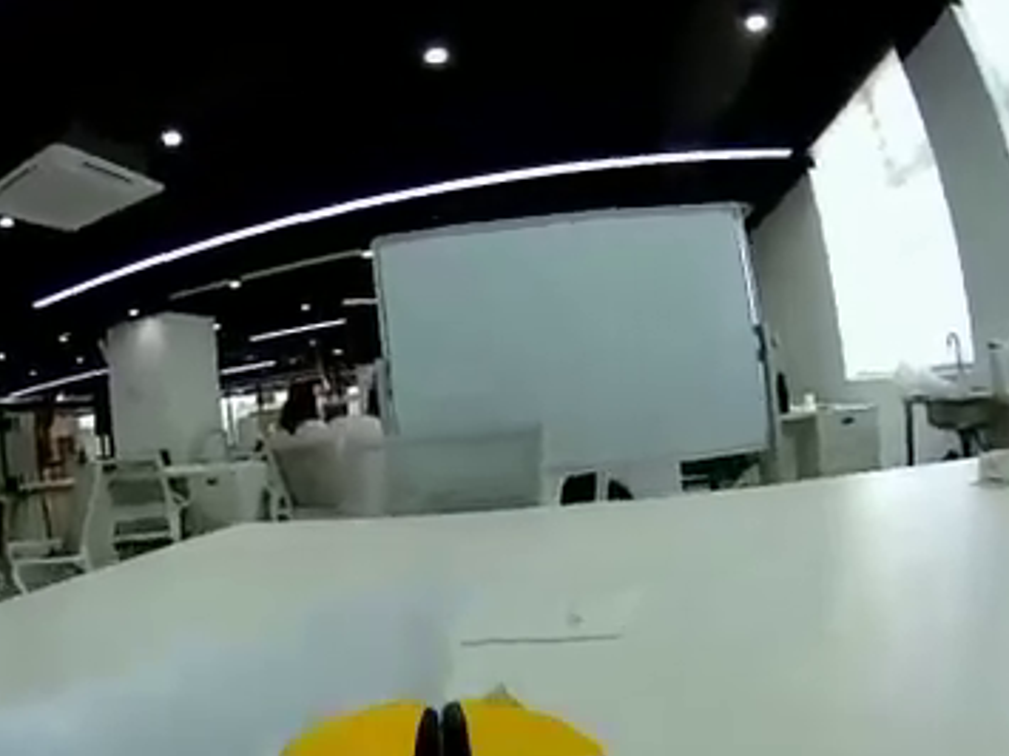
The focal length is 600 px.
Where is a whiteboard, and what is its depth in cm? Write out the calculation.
Location: (567, 339)
Endpoints: (565, 213), (583, 474)
Size in pixels = √((583 - 565)² + (474 - 213)²) = 262 px
Real size ≈ 61.1 cm
Depth = focal length × real size / size in pixels = 600 × 61.1 / 262 = 139.9 cm
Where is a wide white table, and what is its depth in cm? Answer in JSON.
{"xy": [893, 711], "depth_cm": 22.8}
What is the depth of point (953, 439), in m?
2.313
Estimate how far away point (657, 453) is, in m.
1.311
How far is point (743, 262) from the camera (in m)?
1.274
